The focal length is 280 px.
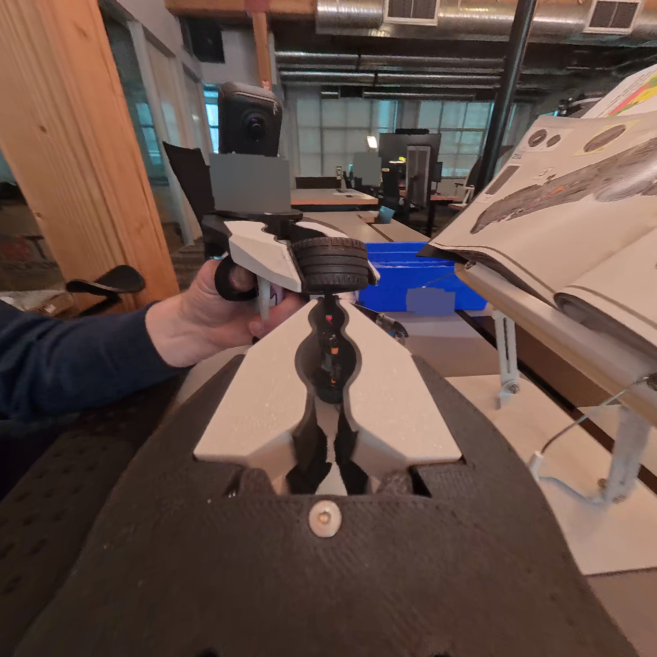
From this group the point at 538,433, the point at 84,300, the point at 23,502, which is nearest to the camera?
the point at 23,502

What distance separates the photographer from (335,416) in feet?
1.134

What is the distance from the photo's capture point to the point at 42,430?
0.331 m

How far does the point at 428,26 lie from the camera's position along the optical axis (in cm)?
348.7

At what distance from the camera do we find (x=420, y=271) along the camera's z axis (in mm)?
539

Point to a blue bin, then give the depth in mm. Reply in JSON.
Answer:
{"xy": [401, 270], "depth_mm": 536}

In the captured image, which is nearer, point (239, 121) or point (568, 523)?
point (239, 121)

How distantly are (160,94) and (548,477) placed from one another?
5.207 meters

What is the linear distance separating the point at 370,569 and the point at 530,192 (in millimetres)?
394

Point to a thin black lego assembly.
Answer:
(330, 350)

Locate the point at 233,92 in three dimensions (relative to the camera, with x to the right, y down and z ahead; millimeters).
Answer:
(-64, -161, 188)

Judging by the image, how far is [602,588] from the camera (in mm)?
202

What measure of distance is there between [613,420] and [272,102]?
498 millimetres

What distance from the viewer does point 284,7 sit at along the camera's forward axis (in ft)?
12.241

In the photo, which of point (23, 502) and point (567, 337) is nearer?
point (567, 337)

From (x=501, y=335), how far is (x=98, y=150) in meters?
0.767

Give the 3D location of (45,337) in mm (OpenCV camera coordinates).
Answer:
(-316, 10, 308)

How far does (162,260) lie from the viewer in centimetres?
74.4

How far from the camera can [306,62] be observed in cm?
486.0
